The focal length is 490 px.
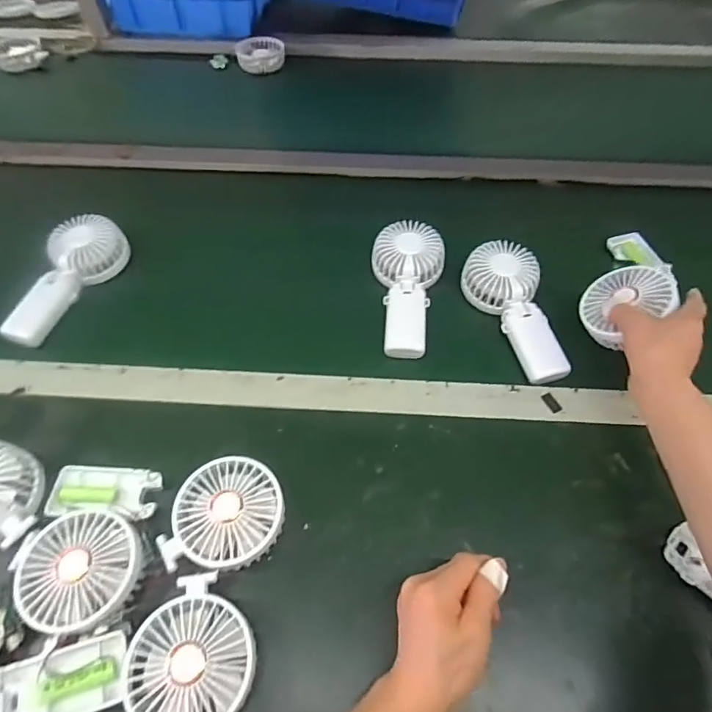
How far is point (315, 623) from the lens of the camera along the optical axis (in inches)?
15.71

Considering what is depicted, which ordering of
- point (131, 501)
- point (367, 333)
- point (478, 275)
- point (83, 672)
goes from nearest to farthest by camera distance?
point (83, 672) → point (131, 501) → point (478, 275) → point (367, 333)

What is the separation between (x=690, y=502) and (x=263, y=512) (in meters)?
0.33

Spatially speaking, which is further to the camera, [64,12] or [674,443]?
[64,12]

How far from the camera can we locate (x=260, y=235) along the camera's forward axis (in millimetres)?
774

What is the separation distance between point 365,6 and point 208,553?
3.500ft

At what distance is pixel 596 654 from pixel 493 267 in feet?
1.27

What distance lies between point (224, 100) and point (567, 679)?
106.8 centimetres

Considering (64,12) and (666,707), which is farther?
(64,12)

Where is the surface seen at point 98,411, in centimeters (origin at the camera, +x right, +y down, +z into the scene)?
(-26.1, 5.6, 50.1)

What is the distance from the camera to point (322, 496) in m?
0.45

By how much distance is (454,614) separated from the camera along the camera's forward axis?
33.6 cm

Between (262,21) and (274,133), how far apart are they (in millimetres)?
231

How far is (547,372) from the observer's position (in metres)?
0.52

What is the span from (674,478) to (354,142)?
82.8 cm

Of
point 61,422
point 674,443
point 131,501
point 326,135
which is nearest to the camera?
point 674,443

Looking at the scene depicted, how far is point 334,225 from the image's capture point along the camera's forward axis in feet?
2.51

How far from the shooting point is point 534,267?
0.58 metres

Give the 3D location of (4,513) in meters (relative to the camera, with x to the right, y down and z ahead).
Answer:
(-0.290, 0.130, 0.409)

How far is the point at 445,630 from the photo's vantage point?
331mm

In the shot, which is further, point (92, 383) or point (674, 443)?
point (92, 383)

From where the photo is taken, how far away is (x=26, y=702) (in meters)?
0.35

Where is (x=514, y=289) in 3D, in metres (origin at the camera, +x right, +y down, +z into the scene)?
(0.181, -0.076, 0.566)
